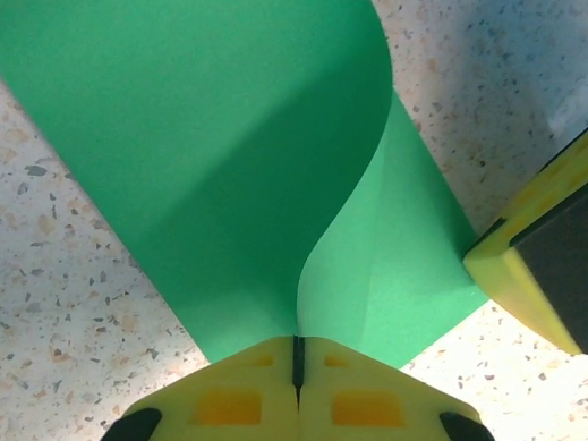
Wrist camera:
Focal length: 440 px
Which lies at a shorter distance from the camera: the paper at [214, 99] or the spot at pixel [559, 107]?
the paper at [214, 99]
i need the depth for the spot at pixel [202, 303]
approx. 5.2 inches
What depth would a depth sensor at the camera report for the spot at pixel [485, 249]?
approx. 5.2 inches
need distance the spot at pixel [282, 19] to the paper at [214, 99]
approx. 1.3 inches
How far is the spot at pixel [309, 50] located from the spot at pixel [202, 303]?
approx. 3.3 inches
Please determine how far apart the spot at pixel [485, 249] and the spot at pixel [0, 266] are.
approx. 5.4 inches
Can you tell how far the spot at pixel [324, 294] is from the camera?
approx. 5.5 inches
